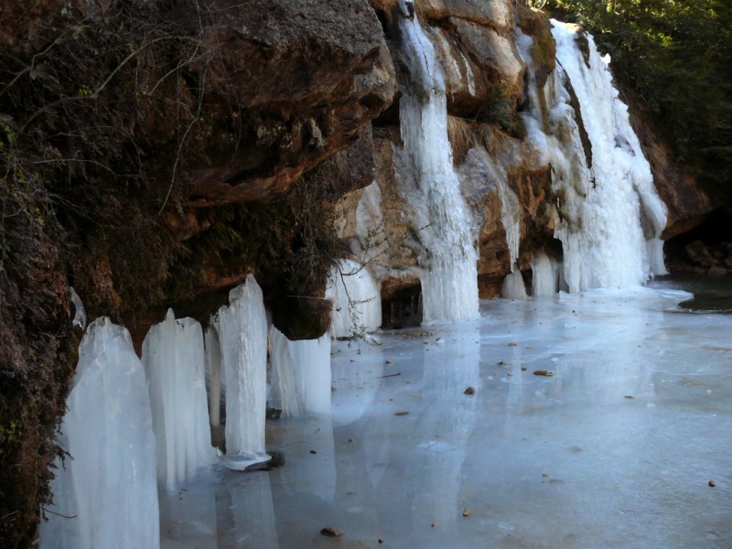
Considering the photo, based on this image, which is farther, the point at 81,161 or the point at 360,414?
the point at 360,414

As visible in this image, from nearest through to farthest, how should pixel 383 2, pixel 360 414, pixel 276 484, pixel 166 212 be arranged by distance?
pixel 166 212 < pixel 276 484 < pixel 360 414 < pixel 383 2

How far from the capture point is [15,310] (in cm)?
245

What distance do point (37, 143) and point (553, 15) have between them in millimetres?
16865

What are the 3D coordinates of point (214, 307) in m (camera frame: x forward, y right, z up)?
(4.91, -0.96, -0.21)

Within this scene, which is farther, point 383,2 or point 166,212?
point 383,2

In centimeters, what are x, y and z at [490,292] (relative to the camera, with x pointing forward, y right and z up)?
(1334, 216, -31)

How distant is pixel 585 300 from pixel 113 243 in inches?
419

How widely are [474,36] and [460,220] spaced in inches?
126

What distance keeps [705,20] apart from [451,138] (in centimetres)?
1060

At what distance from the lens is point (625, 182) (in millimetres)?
15797

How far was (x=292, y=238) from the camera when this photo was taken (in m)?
5.05

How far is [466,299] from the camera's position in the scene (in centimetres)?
1109

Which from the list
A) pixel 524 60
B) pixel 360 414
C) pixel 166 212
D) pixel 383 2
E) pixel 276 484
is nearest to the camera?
pixel 166 212

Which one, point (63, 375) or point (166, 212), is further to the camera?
point (166, 212)

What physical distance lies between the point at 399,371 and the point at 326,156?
374 cm

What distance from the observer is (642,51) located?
17.8 metres

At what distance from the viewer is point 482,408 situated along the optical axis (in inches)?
243

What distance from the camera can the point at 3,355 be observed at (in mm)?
2268

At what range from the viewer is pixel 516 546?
3.71 m

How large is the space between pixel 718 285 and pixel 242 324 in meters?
12.6

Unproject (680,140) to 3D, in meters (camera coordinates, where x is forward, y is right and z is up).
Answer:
(17.20, 7.01, 2.99)

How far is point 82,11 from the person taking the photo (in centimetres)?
290
